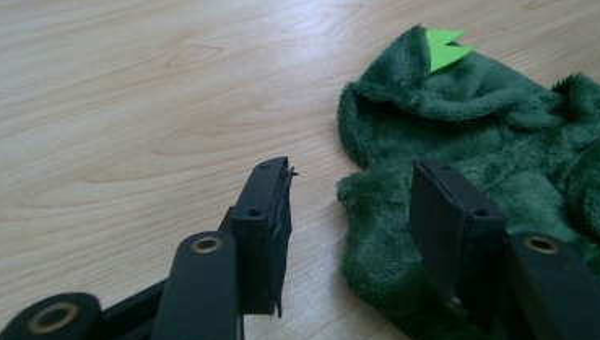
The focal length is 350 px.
> Is it the case that pixel x=44, y=233 lies farther from the camera than pixel x=147, y=153? Write 1 for yes and 0 for no.
0
> How far into the scene is pixel x=147, y=62, counting from the camera? (in millimetres)
191 millimeters
> Who is nearer to the camera, pixel x=337, y=300 or pixel x=316, y=150?
pixel x=337, y=300
> So how far away from us is pixel x=165, y=74 in this picture? (in millimetres)
187 millimeters
> the depth at pixel x=495, y=210? (in millimetres)
71 millimeters
